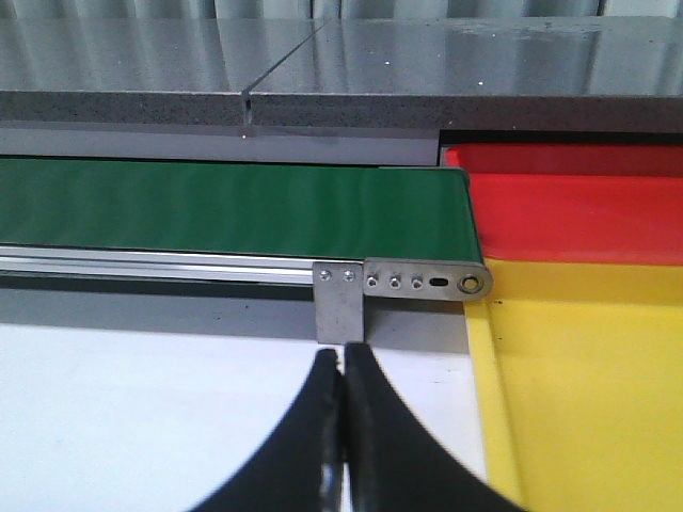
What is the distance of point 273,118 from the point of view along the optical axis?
2.000 ft

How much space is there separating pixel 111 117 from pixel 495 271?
0.49 meters

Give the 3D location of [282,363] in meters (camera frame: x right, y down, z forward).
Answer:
(-0.038, 0.082, 0.359)

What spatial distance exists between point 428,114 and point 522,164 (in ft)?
0.41

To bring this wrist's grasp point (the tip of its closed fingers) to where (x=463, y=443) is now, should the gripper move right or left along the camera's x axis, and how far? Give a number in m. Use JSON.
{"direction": "right", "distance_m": 0.068}

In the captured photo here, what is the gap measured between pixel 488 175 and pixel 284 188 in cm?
28.5

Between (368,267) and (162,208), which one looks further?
(162,208)

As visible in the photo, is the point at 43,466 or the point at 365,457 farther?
the point at 43,466

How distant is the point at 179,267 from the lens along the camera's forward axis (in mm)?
354

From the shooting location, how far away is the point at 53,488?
283mm

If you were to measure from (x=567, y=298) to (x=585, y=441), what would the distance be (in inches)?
5.18

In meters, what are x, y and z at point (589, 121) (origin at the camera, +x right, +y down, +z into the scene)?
(0.266, -0.130, 0.561)

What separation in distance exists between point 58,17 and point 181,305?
112.9 cm

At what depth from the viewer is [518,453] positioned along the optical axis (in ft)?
0.95

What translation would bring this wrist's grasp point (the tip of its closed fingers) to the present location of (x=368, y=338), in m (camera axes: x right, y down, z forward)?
(0.019, 0.036, 0.260)

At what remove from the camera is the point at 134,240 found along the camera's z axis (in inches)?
14.43

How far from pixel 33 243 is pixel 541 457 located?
35.0 centimetres

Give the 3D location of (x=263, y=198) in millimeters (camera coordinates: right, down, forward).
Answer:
(-60, -36, 418)

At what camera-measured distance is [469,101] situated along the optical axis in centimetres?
56.9

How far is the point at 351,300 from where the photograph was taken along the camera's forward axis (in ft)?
1.15

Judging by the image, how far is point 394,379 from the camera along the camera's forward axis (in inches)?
13.49

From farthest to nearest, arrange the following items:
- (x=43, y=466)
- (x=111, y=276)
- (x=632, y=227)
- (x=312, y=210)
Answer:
(x=632, y=227) > (x=312, y=210) > (x=111, y=276) > (x=43, y=466)

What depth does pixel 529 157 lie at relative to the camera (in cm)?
60.1

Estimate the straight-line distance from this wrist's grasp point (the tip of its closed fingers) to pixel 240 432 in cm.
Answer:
21.8

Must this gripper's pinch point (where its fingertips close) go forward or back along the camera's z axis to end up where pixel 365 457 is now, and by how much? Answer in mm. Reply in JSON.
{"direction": "back", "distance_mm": 43}

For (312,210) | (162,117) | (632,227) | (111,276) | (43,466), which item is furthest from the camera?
(162,117)

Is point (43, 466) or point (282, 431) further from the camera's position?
point (43, 466)
